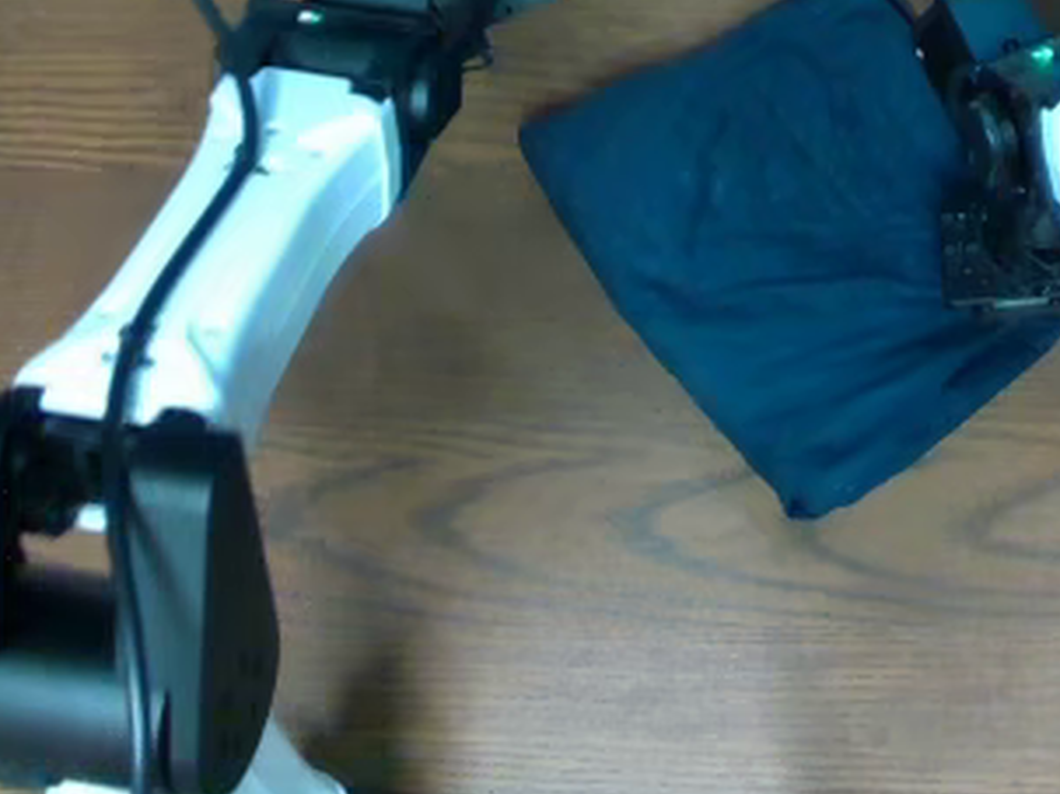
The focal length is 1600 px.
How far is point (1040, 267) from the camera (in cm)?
81.2
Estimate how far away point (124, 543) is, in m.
0.44
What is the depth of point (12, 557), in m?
0.50
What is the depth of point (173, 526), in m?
0.44
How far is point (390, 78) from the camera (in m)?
0.59
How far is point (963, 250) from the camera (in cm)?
85.7
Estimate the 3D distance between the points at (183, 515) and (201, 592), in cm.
2.4
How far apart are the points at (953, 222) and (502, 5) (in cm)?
26.8
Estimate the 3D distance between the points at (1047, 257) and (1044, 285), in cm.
3.6
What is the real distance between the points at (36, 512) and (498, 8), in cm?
36.6
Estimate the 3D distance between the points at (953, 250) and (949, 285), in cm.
2.0
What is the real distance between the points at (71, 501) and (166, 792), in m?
0.09
